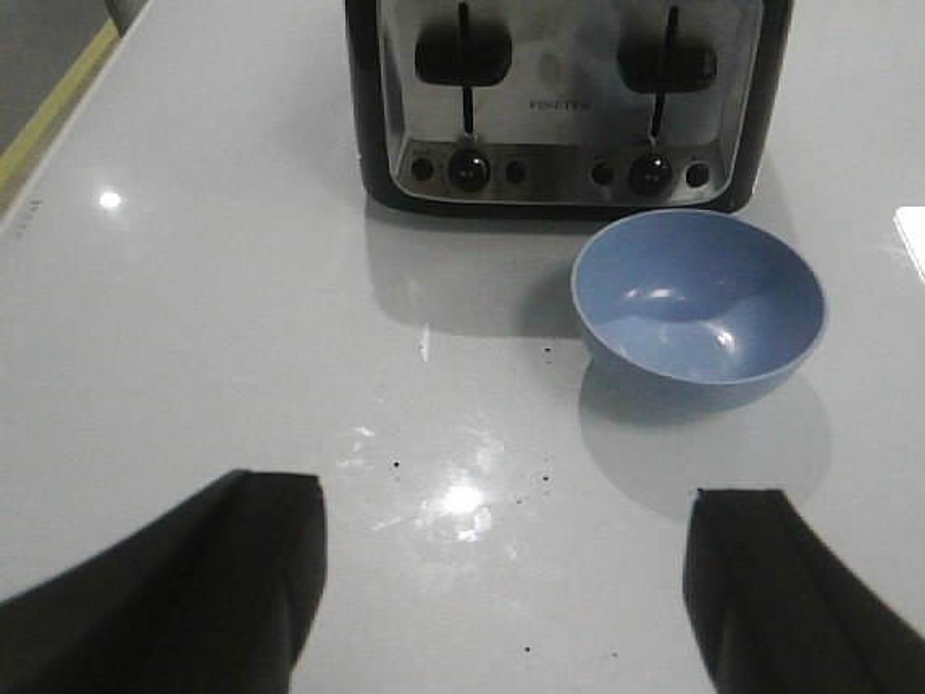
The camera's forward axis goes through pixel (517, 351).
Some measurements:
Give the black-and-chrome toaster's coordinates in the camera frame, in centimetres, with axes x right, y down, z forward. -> [1.5, -14.7, 48.0]
